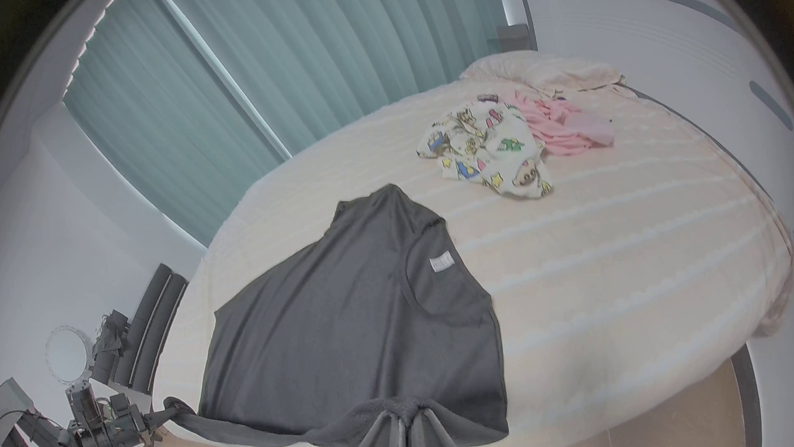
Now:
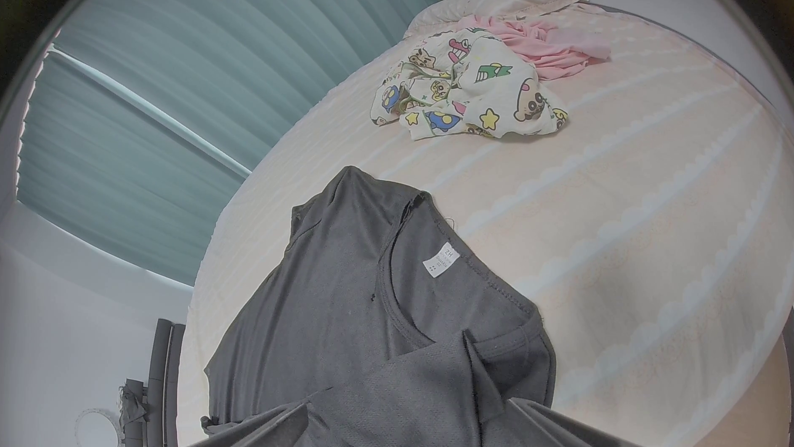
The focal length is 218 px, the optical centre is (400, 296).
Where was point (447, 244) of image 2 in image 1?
[447, 253]
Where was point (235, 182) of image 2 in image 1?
[274, 160]
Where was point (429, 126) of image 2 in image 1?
[457, 171]
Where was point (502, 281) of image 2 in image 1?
[475, 281]
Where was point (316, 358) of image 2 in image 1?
[336, 310]
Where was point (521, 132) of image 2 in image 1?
[515, 193]
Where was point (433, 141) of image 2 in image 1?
[457, 183]
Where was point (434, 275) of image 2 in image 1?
[435, 270]
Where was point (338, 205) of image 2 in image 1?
[378, 210]
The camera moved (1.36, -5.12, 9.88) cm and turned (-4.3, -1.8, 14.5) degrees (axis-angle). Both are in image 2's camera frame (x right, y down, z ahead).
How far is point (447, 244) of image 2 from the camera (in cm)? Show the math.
Match in image 1: (447, 253)
Lens distortion: small
With the camera's turn undone = (447, 253) rotated by (4.3, 1.8, -14.5) degrees = (440, 224)
Parallax in y = 224 - 244 = -20 px
Pixels from centre = 224 - 296 = -72 px
Depth = (focal length * move down - pixels from centre * move ahead) / parallax = (218 * (-5.12) - (-72) * 9.88) / (-20) = (-1116.16 - (-711.36)) / (-20) = -404.8 / (-20) = 20.2 cm
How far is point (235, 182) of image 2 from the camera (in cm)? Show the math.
Match in image 1: (274, 160)
Lens distortion: too large to triangulate
Depth: about 125.2 cm
